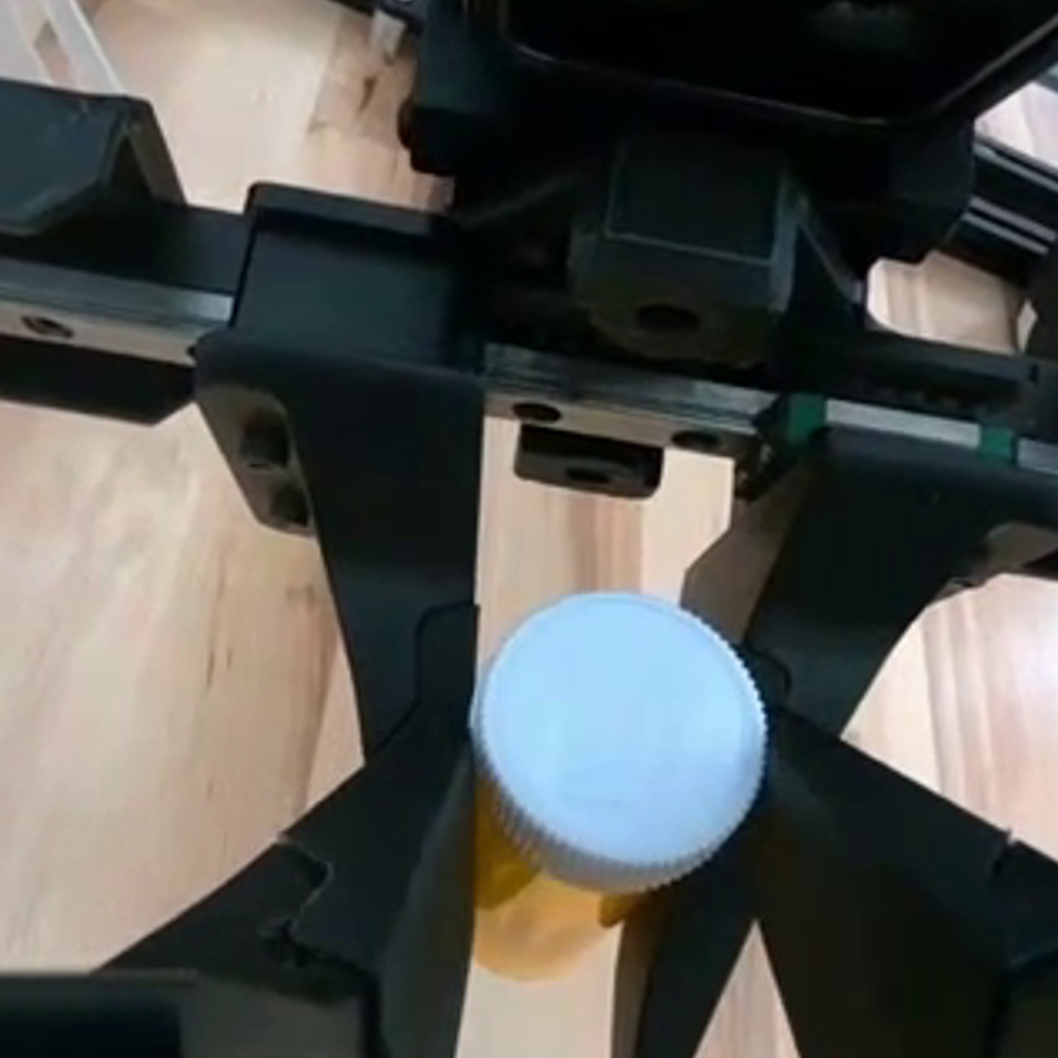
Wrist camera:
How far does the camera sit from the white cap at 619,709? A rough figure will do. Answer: 9 cm
